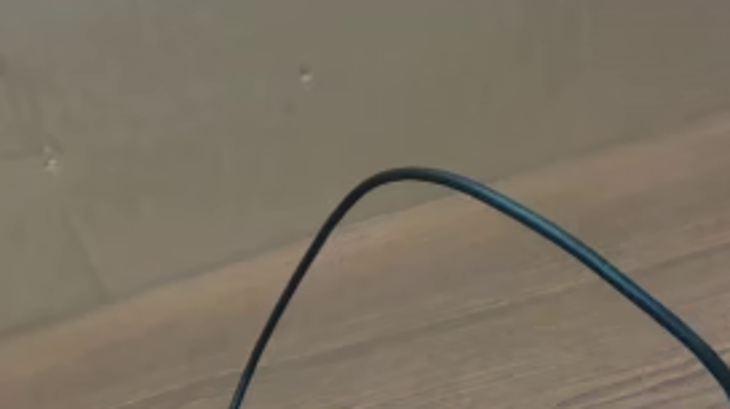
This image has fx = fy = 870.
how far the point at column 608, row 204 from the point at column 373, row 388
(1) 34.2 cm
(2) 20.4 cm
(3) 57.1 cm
2
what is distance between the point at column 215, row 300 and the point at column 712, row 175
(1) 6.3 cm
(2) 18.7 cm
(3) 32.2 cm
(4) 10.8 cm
3
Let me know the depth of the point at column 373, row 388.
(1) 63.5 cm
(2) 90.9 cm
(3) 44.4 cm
3
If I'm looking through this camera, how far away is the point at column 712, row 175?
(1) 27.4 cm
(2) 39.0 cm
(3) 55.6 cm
3
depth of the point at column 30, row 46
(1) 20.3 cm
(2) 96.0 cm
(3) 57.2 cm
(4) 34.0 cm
3
